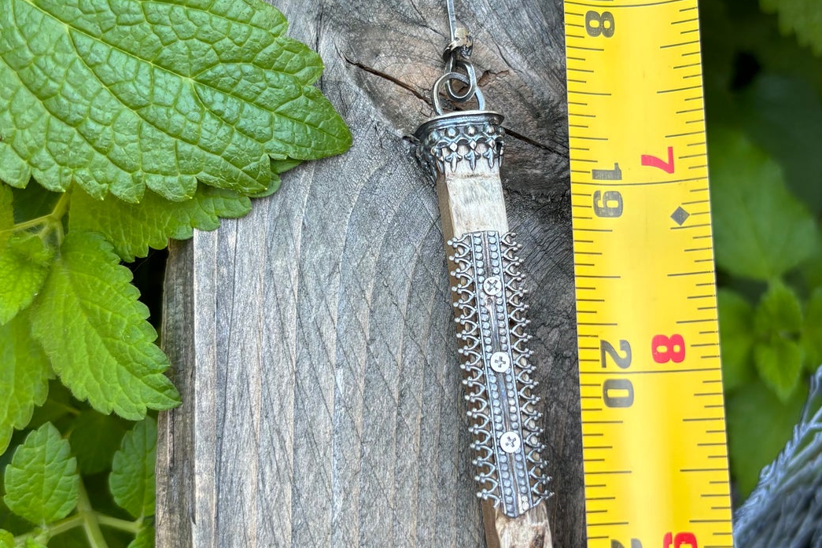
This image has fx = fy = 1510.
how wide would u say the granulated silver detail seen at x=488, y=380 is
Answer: 0.01 m
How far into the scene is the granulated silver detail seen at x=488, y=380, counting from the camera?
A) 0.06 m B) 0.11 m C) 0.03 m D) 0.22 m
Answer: D
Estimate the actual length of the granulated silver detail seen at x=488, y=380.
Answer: 0.04 m
